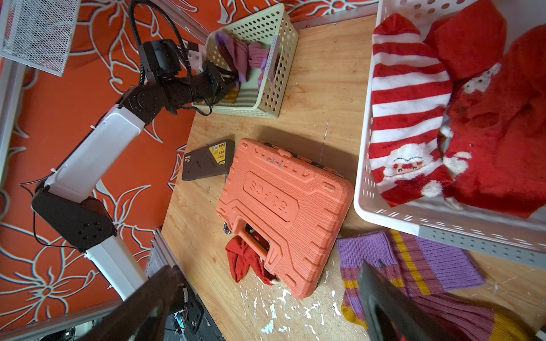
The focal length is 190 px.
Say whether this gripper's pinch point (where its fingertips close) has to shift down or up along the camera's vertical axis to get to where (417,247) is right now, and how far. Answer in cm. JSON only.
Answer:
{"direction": "down", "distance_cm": 5.0}

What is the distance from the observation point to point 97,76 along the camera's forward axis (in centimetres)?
55.5

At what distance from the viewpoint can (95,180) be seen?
1.153 feet

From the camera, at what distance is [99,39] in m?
0.537

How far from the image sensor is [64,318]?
0.643 m

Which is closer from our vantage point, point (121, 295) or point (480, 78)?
point (480, 78)

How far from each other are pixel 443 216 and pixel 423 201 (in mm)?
25

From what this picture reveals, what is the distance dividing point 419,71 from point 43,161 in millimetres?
852

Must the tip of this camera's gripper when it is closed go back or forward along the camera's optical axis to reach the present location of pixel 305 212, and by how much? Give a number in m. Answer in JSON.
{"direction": "forward", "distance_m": 0.215}

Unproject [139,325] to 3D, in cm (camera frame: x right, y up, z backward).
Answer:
(-4.7, -5.6, -7.1)

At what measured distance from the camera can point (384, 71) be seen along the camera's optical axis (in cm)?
23.5

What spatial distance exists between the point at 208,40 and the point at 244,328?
2.334ft

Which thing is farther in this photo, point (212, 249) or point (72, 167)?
point (212, 249)

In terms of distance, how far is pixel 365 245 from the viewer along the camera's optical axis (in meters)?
0.284

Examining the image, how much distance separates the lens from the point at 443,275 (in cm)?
23.5

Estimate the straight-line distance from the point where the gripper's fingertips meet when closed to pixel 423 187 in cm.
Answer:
22.9

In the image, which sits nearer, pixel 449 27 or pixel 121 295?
pixel 449 27

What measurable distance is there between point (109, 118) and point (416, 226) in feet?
1.607

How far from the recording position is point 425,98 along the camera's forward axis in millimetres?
219

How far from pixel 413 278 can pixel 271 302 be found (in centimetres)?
25.9

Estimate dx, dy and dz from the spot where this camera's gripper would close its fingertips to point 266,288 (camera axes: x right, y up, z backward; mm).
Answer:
(-1, -188, -305)

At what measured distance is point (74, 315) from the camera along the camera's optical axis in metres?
0.663

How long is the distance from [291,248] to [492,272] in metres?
0.235

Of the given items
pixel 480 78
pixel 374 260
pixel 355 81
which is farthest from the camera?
pixel 355 81

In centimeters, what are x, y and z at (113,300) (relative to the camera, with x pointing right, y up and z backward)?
(-60.2, -49.5, -75.1)

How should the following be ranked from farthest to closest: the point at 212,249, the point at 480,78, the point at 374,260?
the point at 212,249, the point at 374,260, the point at 480,78

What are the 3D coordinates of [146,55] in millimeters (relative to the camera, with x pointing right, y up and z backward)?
(-235, 203, -375)
